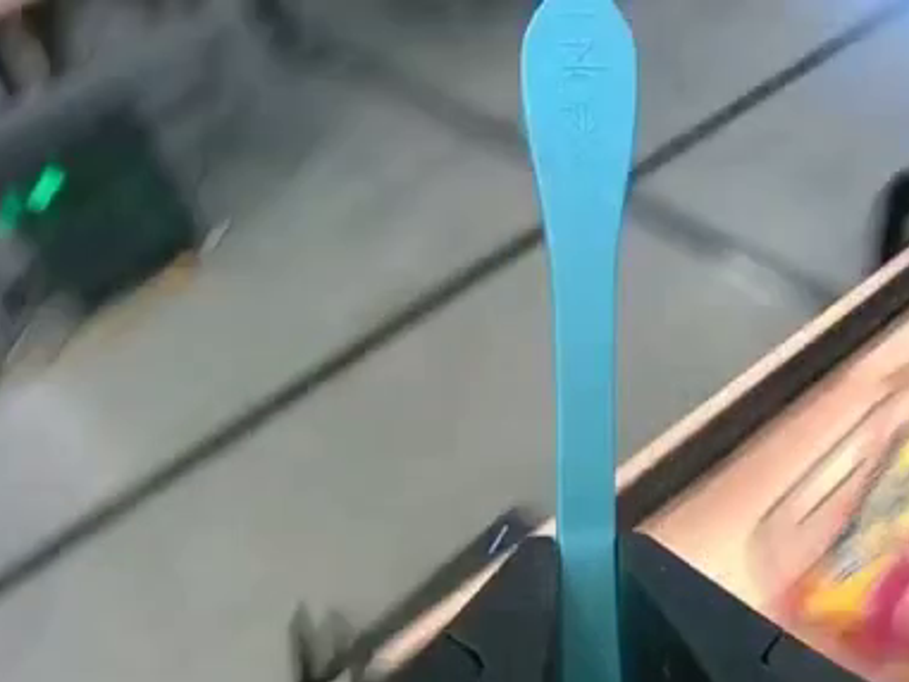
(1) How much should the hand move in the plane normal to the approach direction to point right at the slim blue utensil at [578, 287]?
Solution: left 0.2 cm and up 3.7 cm
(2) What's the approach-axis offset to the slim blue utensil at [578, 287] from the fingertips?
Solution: 1.6 cm
